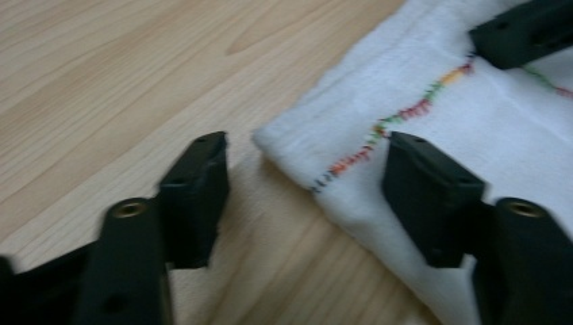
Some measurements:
Distance of the spot at (166, 44) relative to the towel at pixel (475, 122)?
Answer:
12.9 cm.
how far away is the spot at (168, 175) from the camera in this shot
Answer:
7.0 cm.
From where this photo was taken, how far away is the towel at pixel (475, 122)?
Answer:
10.1 cm.
